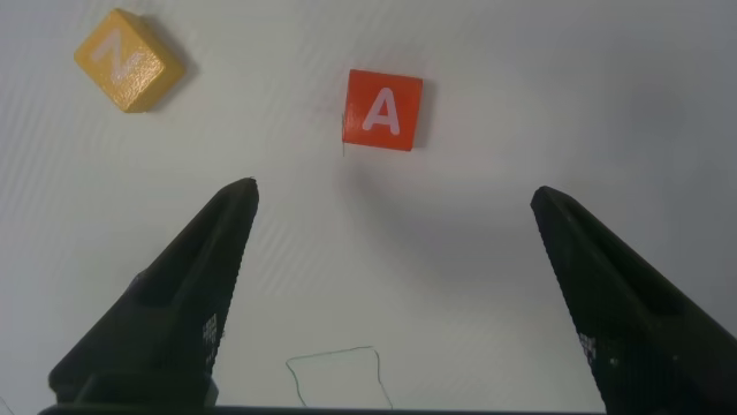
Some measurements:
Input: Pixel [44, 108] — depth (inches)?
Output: roughly 7 in
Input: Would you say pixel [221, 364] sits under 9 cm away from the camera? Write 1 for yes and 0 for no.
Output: 0
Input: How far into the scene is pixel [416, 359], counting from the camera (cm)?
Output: roughly 20 cm
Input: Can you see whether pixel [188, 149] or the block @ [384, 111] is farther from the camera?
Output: pixel [188, 149]
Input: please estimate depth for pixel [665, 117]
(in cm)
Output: roughly 16 cm
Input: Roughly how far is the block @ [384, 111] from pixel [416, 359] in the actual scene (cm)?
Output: roughly 13 cm
